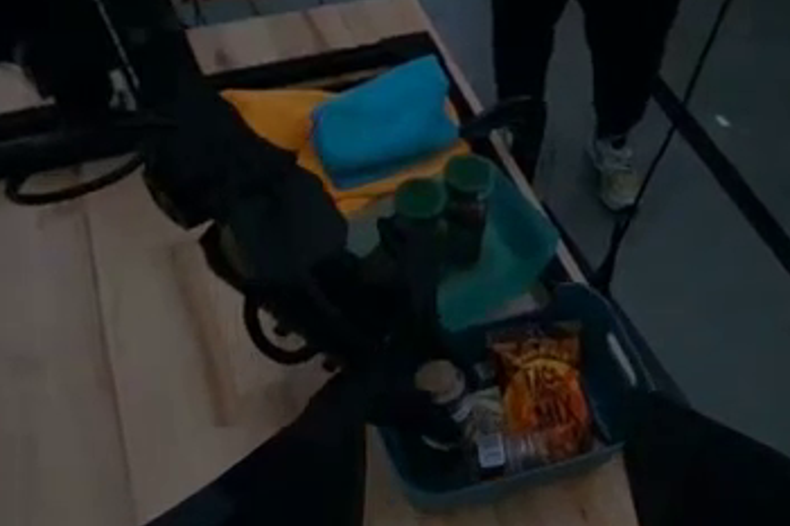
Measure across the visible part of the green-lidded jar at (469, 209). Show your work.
Physical size ~ 9.5 cm
Opposite edges: (469, 156), (469, 265)
Size in pixels = 265 - 156 = 109 px
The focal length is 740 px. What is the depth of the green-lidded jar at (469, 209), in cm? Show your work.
Depth = focal length * physical size / size in pixels = 740 * 9.5 / 109 = 64.5 cm
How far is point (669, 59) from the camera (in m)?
2.263
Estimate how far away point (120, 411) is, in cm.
59.5
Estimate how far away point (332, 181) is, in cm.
73.0
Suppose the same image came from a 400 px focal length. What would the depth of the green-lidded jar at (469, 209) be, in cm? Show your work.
Depth = focal length * physical size / size in pixels = 400 * 9.5 / 109 = 34.9 cm
